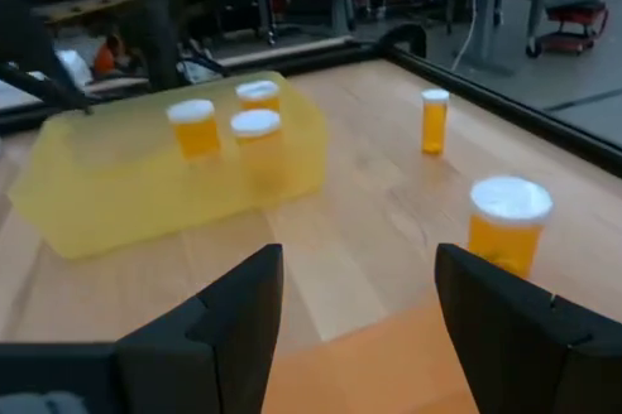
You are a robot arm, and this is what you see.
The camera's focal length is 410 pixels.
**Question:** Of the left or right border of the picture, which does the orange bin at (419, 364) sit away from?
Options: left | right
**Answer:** left

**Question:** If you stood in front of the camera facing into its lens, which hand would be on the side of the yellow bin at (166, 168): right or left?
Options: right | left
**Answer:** right

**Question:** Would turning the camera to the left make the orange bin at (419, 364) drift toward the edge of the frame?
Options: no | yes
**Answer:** yes

